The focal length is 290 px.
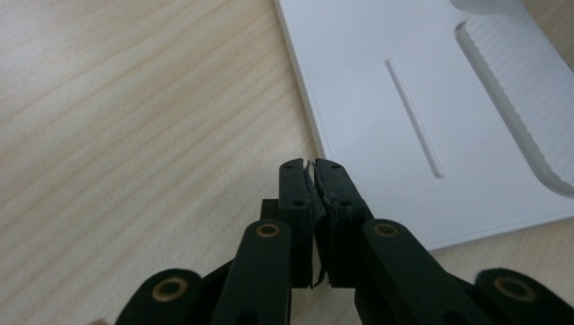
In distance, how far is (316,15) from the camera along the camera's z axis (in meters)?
0.152

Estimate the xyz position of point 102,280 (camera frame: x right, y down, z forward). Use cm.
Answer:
(-6.0, 3.9, 9.5)

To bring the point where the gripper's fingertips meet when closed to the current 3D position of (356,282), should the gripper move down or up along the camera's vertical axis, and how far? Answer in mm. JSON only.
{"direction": "down", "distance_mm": 23}

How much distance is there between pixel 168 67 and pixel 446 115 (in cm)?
13.1

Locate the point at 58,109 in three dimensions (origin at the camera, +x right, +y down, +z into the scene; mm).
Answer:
(-92, -22, 118)

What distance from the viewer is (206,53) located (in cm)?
13.7

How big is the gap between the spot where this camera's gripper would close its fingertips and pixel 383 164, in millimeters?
34

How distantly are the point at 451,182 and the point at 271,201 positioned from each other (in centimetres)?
8.5

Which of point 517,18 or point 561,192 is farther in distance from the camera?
point 517,18

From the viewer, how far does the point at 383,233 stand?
6.8cm

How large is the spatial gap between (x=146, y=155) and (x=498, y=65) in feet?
0.578

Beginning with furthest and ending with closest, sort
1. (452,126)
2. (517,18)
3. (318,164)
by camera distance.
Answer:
(517,18)
(452,126)
(318,164)

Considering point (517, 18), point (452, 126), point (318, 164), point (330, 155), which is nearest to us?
point (318, 164)

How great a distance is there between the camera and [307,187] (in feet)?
0.276

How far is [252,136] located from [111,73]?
6.8 cm

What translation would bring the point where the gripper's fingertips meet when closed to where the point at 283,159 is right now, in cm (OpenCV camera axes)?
(-1.1, -0.9, 0.6)

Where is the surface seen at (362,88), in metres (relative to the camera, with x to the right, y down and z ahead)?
(0.036, -0.035, 0.139)

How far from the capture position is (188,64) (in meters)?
0.133

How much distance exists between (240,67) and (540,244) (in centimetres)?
14.7

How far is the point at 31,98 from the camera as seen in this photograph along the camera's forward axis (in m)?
0.118

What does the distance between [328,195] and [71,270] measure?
3.45 inches

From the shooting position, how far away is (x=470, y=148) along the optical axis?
13.4cm

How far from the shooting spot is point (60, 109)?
0.118 m

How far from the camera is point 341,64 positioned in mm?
142

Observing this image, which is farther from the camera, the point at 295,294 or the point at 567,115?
the point at 567,115

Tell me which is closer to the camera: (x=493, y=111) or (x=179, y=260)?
(x=179, y=260)

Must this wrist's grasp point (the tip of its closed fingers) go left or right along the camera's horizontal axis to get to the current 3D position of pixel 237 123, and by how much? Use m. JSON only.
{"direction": "left", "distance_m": 0.030}
